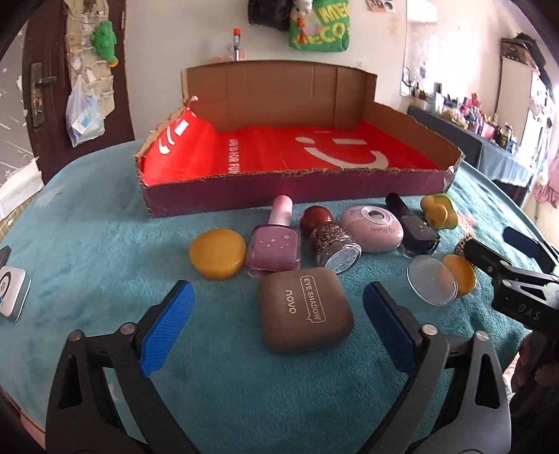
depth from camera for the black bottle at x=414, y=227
0.154 m
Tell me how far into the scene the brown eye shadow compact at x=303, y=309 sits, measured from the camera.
0.103 m
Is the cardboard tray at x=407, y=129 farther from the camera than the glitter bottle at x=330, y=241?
Yes
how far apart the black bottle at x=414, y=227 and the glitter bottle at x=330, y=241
0.082 m
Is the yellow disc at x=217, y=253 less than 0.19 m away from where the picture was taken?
Yes
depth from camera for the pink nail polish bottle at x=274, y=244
0.138 m
